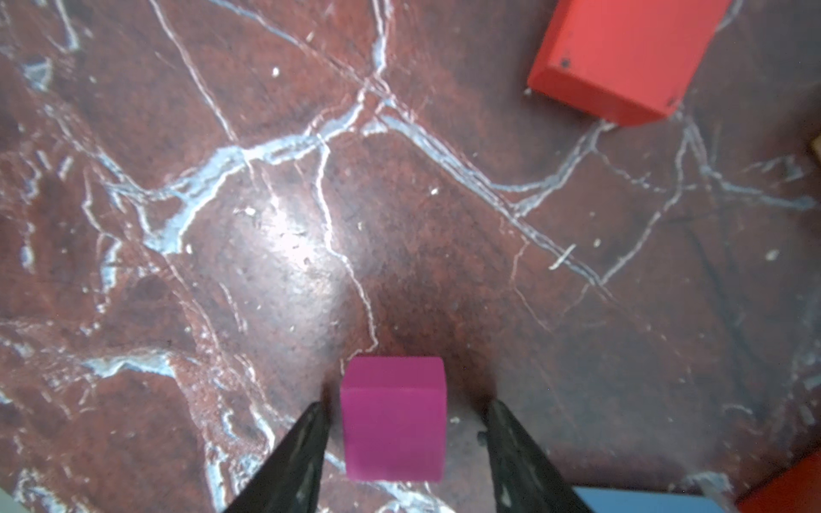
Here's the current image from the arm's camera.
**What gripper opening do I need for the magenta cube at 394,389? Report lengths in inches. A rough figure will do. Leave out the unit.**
1

